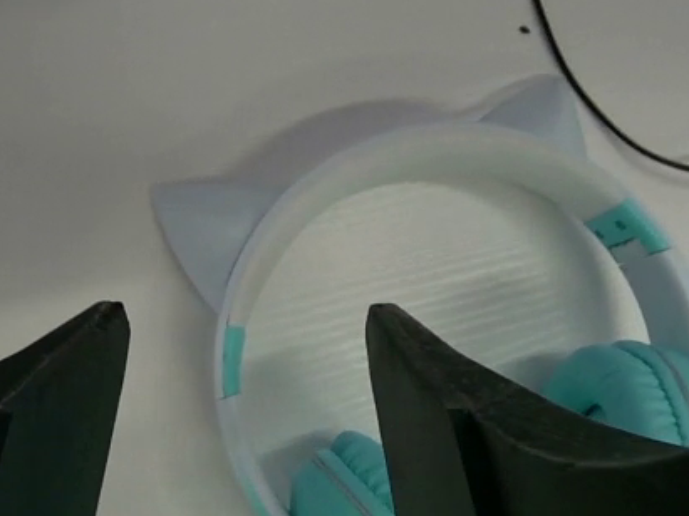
<question>From the camera's view, which side of the gripper, right or left, is the same side the headphones is on?
[A] left [B] right</question>
<answer>[B] right</answer>
<question>If I tell a helper to swap the pointed light-blue ear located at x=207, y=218 with the headphones, in which direction would they carry the headphones across the image, right or left?
[A] right [B] left</question>
<answer>[B] left</answer>
<question>If the pointed light-blue ear were slid sideways to the farther side edge of the photo, which edge would it reach, right or left?
[A] left [B] right</question>
<answer>[B] right</answer>
